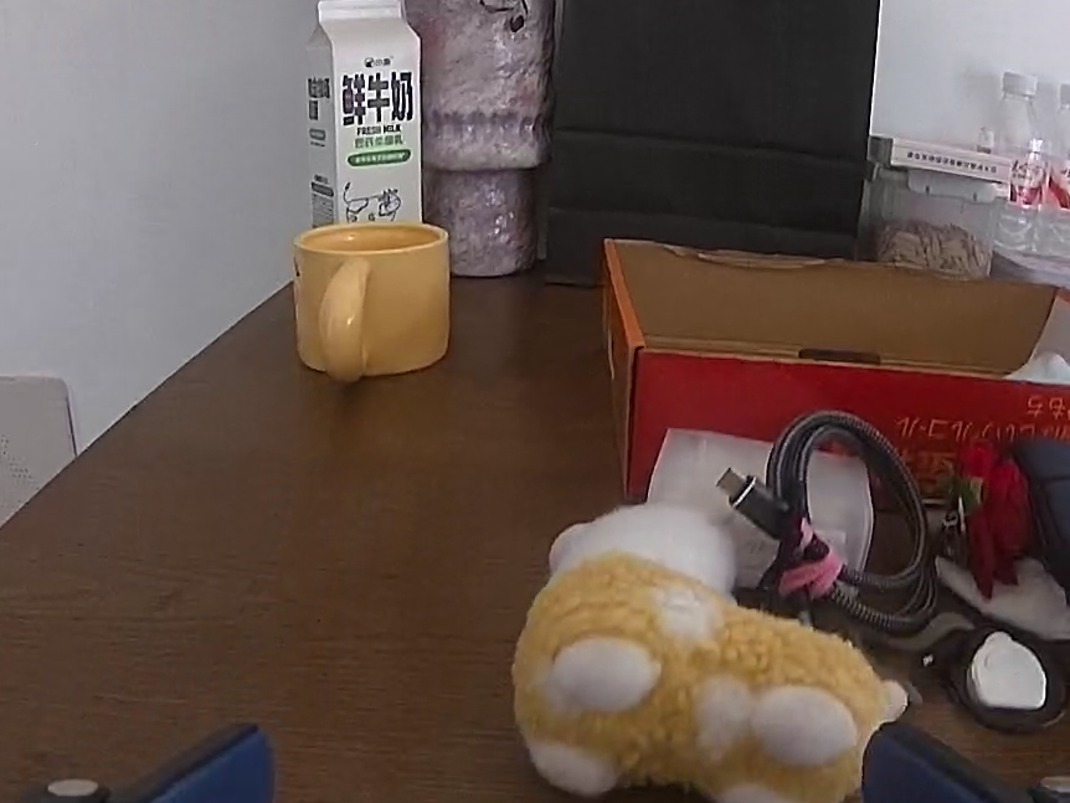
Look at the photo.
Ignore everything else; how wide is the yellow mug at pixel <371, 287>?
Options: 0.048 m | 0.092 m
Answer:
0.092 m
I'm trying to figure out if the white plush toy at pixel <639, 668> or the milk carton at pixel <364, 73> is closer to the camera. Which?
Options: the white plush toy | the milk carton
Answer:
the white plush toy
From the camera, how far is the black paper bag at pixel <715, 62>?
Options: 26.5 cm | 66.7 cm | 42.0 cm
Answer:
66.7 cm
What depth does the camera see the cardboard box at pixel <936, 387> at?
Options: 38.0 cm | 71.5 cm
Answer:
38.0 cm
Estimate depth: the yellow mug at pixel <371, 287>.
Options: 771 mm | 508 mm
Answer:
508 mm
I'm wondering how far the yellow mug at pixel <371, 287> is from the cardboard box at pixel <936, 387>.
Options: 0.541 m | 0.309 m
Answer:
0.309 m
